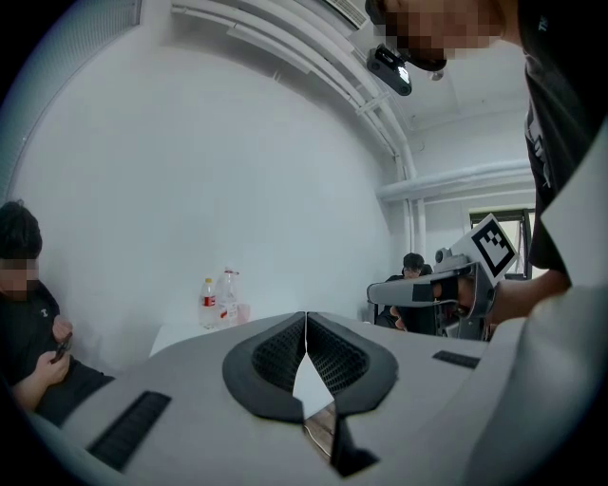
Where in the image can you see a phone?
(63, 346)

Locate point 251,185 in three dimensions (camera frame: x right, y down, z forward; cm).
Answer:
(-30.9, -32.8, 77.1)

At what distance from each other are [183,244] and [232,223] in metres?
0.259

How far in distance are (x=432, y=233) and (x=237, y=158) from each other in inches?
92.45

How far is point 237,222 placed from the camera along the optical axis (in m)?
0.718

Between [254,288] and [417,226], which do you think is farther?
[417,226]

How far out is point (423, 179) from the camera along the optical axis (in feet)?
4.423

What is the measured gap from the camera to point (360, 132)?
5.725 feet

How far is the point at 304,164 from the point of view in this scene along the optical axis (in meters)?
1.036

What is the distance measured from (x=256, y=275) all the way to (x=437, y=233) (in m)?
2.241

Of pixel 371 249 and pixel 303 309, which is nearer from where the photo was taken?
pixel 303 309

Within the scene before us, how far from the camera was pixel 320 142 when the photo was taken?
1.174m

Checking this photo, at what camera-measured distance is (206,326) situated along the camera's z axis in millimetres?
548

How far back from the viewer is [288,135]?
0.950m

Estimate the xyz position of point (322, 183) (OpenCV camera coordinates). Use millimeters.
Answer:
(150, -492, 1151)

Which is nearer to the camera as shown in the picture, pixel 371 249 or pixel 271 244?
pixel 271 244

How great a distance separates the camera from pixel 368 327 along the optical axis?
0.251 feet

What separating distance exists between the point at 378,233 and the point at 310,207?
1196 mm
